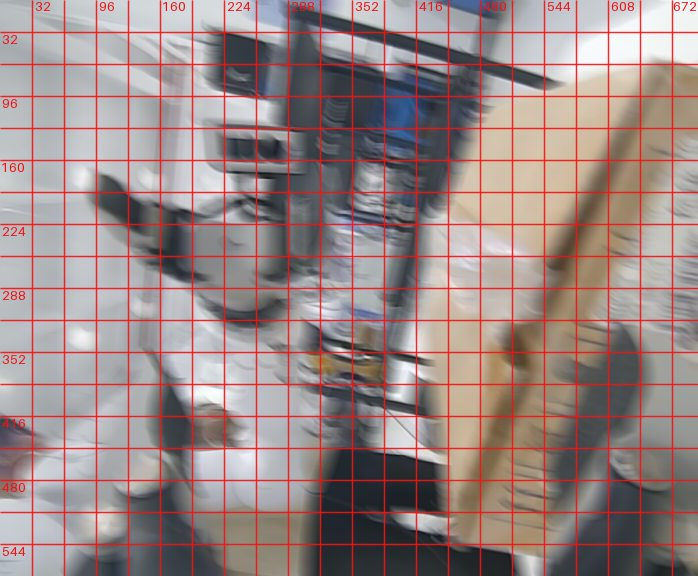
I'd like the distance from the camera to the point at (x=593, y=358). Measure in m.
0.175

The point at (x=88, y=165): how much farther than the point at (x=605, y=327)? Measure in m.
4.363

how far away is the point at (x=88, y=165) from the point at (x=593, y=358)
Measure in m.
5.228

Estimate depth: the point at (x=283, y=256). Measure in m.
0.292

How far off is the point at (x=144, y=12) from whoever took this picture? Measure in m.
3.421

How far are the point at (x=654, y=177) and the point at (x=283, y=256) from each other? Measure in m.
0.213

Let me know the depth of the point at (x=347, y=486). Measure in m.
1.025

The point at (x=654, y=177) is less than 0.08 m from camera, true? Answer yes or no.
No.

